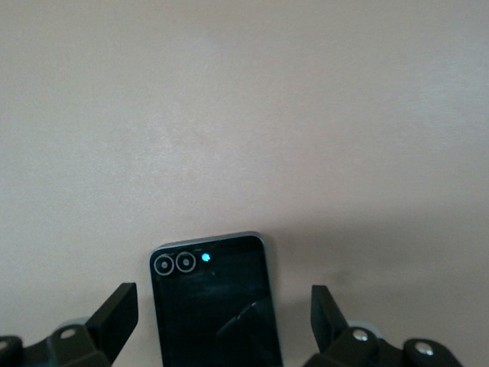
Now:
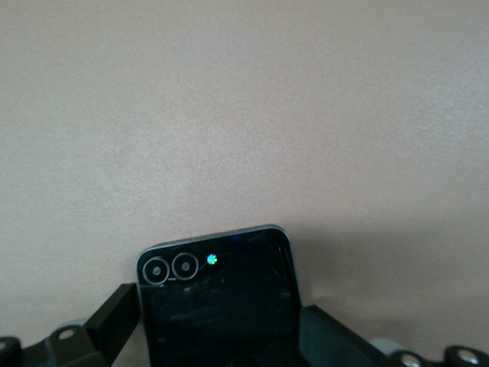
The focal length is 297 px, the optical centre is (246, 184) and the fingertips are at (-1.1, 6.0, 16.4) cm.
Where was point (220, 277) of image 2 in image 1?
[212, 270]
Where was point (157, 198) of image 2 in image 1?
[159, 201]
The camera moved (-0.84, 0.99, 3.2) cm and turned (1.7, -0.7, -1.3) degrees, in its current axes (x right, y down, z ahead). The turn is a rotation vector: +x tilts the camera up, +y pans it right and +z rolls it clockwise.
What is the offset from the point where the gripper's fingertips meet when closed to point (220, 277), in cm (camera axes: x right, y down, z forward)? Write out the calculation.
In image 1: (212, 270)
Lens distortion: small
Without the rotation = (212, 270) rotated by (-1.7, 0.7, 1.3) degrees = (213, 279)
Parallax in x = 213 - 220 = -7 px, too small to triangulate
Depth ≈ 13.8 cm
Right of the camera = (x - centre x) * depth / focal length = (220 - 246) * 13.8 / 297 = -1.2 cm
Down from the camera = (y - centre y) * depth / focal length = (277 - 184) * 13.8 / 297 = 4.3 cm
Offset = (right, down, depth) - fingertips = (-1.2, 4.3, 13.8) - (-1.1, 6.0, 16.4) = (-0.1, -1.7, -2.6) cm
Between the fingers? no
